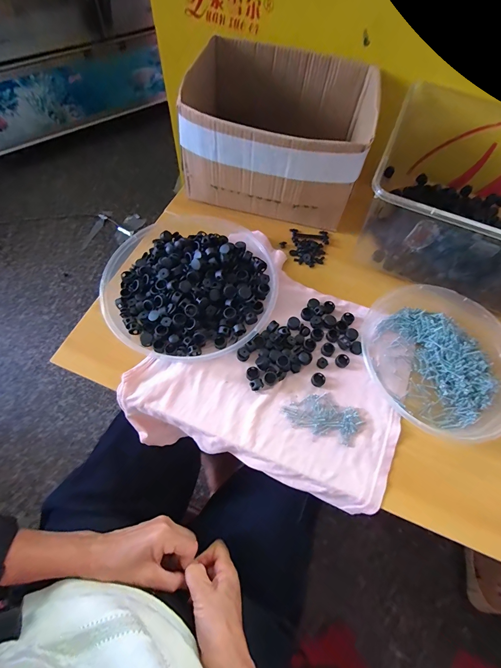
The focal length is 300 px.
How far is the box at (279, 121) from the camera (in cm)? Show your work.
Edge pixels: (176, 101), (373, 142)
Physical span ~ 33.3 cm
Apparent span = sqrt((373 - 176)**2 + (142 - 101)**2) = 201 px
Distance = focal length * physical span / apparent span = 300 * 33.3 / 201 = 49.7 cm
